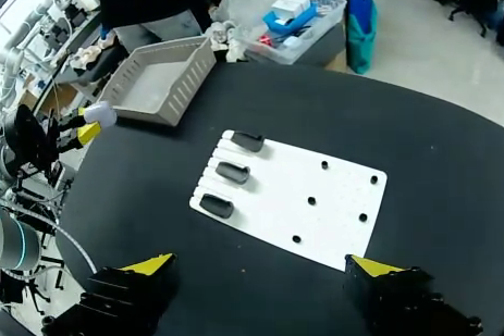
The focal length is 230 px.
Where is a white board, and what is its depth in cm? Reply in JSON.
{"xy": [333, 217], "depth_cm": 31.8}
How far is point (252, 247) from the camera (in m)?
0.34
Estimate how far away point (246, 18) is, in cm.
79.7
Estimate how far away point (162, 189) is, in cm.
43.6
